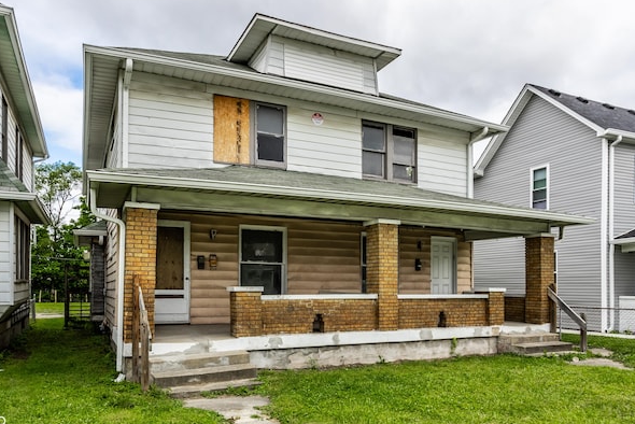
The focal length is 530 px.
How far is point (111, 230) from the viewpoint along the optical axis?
42.9 feet

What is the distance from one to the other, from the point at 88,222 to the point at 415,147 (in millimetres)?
26062

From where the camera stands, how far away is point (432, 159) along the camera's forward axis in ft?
41.4

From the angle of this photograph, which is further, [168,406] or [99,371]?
[99,371]

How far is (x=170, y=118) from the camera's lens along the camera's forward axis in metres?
10.0

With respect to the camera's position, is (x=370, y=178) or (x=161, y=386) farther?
(x=370, y=178)

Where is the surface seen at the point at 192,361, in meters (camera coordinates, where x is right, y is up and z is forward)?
(-1.73, -2.06, 7.40)

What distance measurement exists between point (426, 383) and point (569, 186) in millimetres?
12014

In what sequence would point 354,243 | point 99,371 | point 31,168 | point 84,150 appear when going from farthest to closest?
point 31,168
point 84,150
point 354,243
point 99,371

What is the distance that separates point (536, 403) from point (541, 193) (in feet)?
42.5

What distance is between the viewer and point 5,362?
9.23 metres

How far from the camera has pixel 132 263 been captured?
765 cm

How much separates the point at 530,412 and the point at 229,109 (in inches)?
293

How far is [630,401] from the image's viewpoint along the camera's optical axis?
22.1 feet

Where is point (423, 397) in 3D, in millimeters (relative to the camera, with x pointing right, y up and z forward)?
(1328, -2325, 6708)

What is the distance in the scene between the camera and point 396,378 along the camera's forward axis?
7827mm

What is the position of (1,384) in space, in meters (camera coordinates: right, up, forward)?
(-4.30, -2.35, 7.30)

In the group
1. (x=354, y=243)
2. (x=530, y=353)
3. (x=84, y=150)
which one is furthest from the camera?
(x=84, y=150)

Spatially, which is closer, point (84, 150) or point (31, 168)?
point (84, 150)

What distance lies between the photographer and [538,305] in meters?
11.2

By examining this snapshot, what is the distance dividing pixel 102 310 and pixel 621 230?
50.9ft

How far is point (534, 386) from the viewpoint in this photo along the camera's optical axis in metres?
7.48

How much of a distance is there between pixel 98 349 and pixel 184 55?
6394 millimetres
